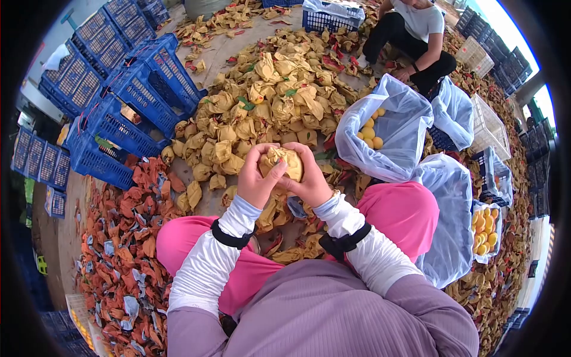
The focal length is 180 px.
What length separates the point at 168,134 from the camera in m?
0.855

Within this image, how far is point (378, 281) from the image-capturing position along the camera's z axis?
0.935 feet

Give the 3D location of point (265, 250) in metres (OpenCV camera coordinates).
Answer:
(-0.074, 0.283, 0.727)

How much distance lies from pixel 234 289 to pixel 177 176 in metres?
0.723

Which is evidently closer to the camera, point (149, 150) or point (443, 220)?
point (443, 220)

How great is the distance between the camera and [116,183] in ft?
2.201

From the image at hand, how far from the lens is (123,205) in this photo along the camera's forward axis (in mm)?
699

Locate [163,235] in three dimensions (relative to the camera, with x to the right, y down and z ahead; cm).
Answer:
(-26.1, 11.3, 32.4)

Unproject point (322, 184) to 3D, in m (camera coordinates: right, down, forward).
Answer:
(0.074, 0.003, 0.339)

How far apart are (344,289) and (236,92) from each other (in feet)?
2.620

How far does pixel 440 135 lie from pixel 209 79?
152.0cm

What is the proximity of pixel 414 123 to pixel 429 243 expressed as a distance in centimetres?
62.1

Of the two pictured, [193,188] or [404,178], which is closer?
[404,178]

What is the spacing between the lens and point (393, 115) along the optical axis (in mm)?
799

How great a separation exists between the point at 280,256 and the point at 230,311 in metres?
0.353

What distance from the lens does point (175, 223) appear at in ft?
1.148

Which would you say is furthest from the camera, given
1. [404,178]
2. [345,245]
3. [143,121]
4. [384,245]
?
[143,121]

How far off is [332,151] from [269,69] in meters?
0.470

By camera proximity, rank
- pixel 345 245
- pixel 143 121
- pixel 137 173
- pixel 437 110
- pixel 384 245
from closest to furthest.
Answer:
1. pixel 384 245
2. pixel 345 245
3. pixel 437 110
4. pixel 137 173
5. pixel 143 121

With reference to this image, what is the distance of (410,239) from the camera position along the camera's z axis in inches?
12.44

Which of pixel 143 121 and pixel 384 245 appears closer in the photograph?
pixel 384 245

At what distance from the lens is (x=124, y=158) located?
82.1 centimetres

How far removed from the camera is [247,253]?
46.1cm
